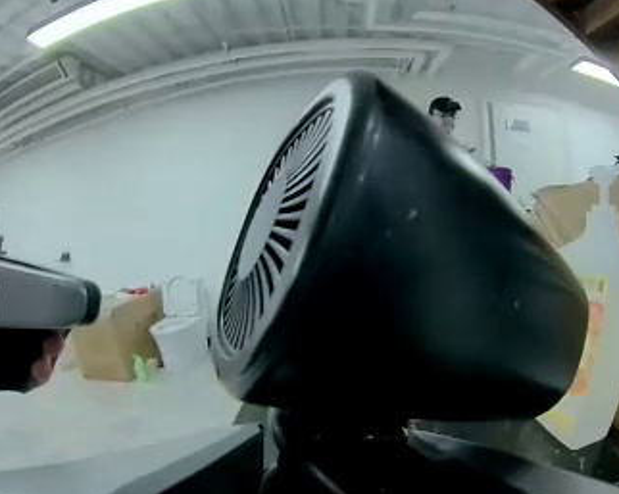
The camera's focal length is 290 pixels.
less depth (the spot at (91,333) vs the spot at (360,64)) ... The spot at (91,333).
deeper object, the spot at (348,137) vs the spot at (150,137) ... The spot at (150,137).
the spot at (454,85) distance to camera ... 2.5 m.
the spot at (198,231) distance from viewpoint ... 2.7 m.
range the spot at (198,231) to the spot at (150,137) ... 1.1 m.
